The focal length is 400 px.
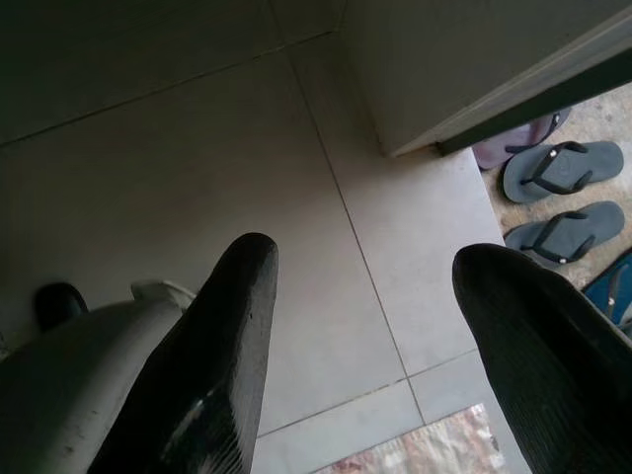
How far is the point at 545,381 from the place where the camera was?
6.5 cm

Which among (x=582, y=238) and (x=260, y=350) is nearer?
(x=260, y=350)

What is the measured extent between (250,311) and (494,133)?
47.7cm

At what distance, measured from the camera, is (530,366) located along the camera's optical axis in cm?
6.9

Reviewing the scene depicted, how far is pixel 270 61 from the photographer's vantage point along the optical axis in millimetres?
626

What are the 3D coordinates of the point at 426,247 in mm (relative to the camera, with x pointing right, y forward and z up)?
(184, 669, -32)

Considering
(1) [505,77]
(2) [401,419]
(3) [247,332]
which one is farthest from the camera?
(2) [401,419]

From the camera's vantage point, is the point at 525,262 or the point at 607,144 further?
the point at 607,144

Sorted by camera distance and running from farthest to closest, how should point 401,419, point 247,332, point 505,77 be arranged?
1. point 401,419
2. point 505,77
3. point 247,332

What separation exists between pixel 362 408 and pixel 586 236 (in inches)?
19.29

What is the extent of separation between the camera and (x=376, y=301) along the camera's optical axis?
66.8cm

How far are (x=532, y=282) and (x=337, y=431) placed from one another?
66.2 cm

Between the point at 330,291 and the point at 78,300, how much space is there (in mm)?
387

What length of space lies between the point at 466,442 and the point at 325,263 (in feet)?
1.25

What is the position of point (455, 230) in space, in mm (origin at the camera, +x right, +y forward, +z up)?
(235, 671, -4)

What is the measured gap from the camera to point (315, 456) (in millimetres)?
657

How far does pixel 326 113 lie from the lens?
0.64 metres

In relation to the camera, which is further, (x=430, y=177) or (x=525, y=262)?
(x=430, y=177)

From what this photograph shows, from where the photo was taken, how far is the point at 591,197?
71.0cm

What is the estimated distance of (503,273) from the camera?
0.260ft

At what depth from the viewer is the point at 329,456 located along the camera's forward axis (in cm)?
65.2

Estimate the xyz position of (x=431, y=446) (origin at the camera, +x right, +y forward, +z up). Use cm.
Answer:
(18.9, 64.9, -36.0)

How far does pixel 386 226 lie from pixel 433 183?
0.11m
